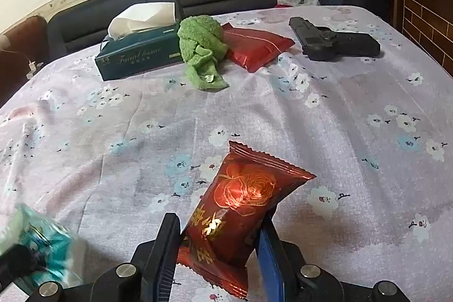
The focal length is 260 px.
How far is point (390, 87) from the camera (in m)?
0.250
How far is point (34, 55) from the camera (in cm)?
142.3
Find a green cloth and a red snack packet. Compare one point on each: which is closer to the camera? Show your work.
Green cloth: pixel (201, 46), depth ≈ 32.7 cm
Red snack packet: pixel (251, 180), depth ≈ 11.2 cm
Depths: 11.2 < 32.7
Closer to the camera: red snack packet
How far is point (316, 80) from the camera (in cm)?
27.1
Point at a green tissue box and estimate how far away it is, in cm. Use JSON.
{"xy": [137, 52], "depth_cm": 37.1}
